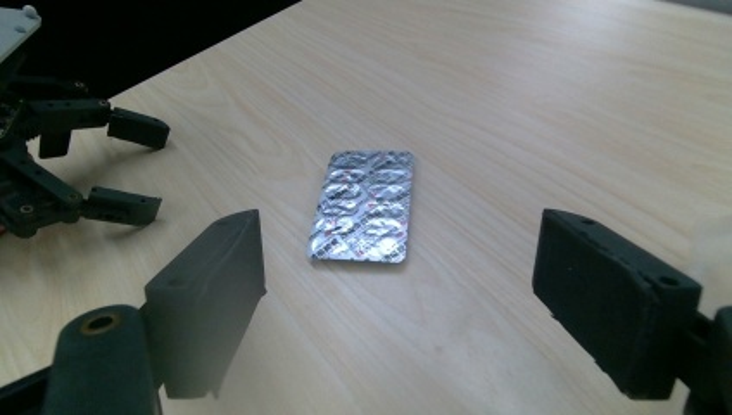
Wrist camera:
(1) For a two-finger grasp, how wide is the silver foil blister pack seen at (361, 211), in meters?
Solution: 0.055 m.
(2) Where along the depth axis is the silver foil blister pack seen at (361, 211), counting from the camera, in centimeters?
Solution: 22.6 cm.
